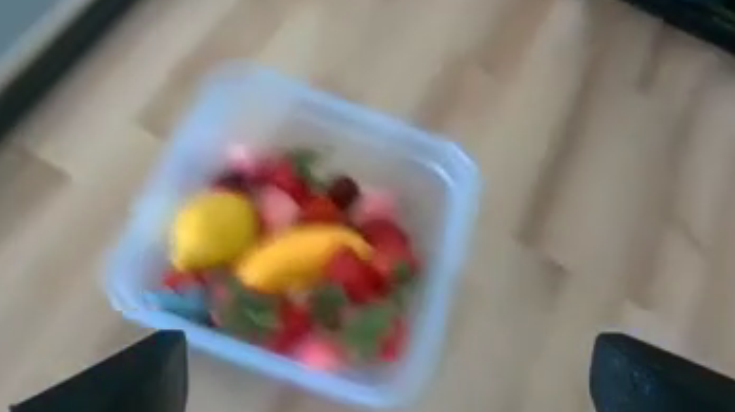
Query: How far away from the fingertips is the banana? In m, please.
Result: 0.300 meters
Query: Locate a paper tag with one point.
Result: can't see any paper tag
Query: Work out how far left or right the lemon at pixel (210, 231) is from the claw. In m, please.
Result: left: 0.084 meters
